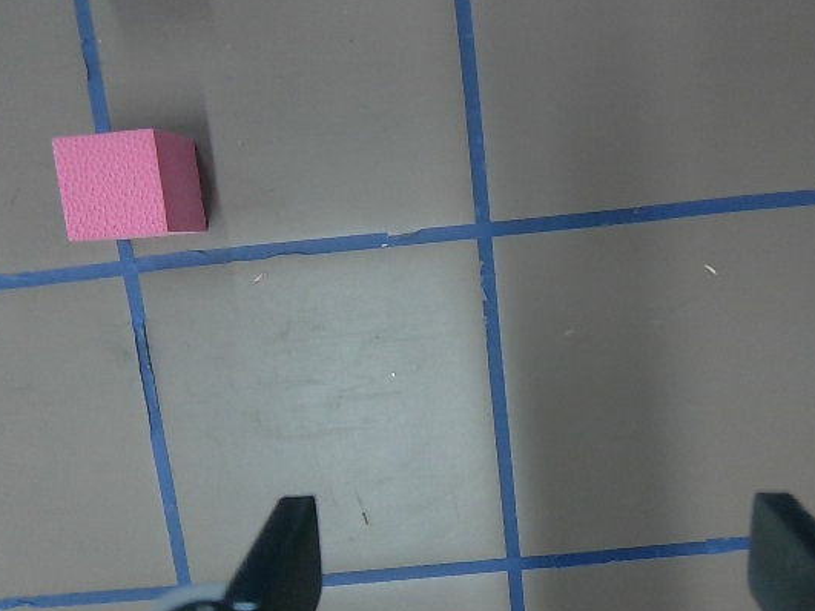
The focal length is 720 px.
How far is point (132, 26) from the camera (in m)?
0.453
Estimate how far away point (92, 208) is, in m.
0.413
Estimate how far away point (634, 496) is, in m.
0.503
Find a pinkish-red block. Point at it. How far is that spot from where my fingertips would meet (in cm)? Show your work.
Where the fingertips would meet: pixel (533, 506), depth ≈ 15.9 cm
Pinkish-red block: pixel (129, 181), depth ≈ 41.0 cm
Forward = object depth - fingertip depth = 41.0 - 15.9 = 25.1 cm
Right of the fingertips ≈ -21.3 cm
Down from the fingertips ≈ -12.5 cm
Distance = √(forward² + right² + down²) = √(25.1² + (-21.3)² + (-12.5)²) = 35.2 cm
